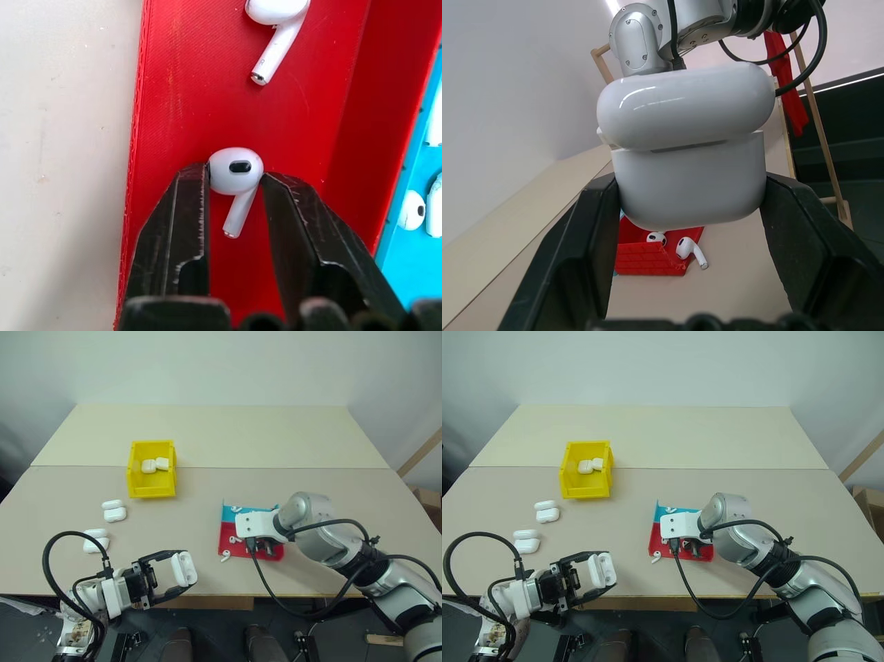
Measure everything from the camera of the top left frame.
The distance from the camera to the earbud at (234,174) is 3.7 in.
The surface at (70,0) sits 3.4 in from the camera.
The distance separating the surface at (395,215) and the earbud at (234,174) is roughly 1.8 in.
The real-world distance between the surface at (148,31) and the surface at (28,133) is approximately 1.9 in.
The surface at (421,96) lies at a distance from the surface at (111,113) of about 3.4 in.
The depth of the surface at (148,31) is 3.6 in.
